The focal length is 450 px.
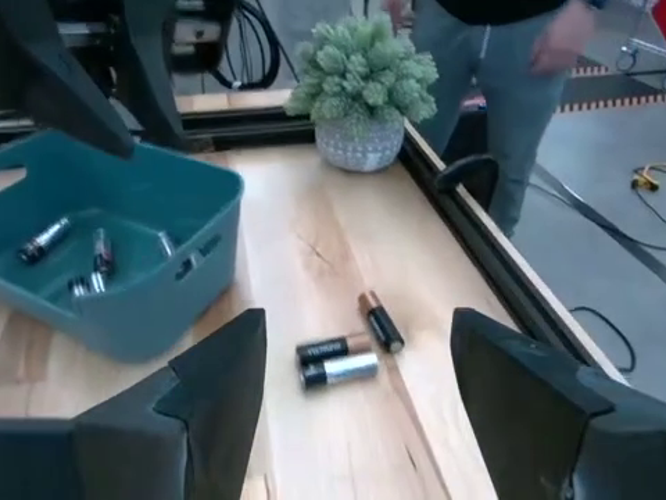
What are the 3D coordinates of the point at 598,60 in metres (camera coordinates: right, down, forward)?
(1.911, -1.365, 3.283)

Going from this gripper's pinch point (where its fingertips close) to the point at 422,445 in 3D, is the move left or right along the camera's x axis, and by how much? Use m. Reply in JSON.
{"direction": "right", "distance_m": 0.044}

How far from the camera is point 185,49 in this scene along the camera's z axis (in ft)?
0.861

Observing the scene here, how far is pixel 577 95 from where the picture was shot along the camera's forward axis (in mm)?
3003

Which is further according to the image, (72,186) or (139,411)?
(72,186)

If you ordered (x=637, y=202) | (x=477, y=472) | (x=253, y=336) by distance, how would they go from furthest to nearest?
(x=637, y=202)
(x=477, y=472)
(x=253, y=336)

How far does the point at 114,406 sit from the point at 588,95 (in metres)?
3.567

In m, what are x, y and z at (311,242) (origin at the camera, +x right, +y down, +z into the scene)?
(-0.019, -0.007, 0.389)

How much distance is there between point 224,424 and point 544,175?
8.014 ft

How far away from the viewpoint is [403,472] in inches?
9.48

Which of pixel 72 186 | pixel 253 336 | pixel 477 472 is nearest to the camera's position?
pixel 253 336

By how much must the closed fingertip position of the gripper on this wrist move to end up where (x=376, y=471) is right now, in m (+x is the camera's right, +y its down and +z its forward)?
(0.017, 0.100, 0.131)

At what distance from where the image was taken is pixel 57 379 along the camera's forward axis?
275 mm

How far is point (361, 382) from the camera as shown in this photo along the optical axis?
284mm

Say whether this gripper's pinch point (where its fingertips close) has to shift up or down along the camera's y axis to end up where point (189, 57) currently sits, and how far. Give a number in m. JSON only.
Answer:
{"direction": "up", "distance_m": 0.136}

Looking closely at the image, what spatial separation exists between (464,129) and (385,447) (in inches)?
64.63

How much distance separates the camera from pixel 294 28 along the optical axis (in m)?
1.981

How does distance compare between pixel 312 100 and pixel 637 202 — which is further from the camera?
pixel 637 202

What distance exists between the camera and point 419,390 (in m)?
0.281

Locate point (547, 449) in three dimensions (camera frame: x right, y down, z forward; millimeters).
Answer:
(32, 30, 68)

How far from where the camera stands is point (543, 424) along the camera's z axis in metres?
0.069

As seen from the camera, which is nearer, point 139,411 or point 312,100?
point 139,411

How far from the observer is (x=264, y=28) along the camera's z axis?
117.5 cm

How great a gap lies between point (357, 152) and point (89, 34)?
0.903ft

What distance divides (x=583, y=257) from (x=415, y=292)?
1.670m

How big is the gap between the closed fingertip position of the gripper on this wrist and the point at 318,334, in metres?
0.208

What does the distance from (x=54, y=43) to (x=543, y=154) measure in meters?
2.575
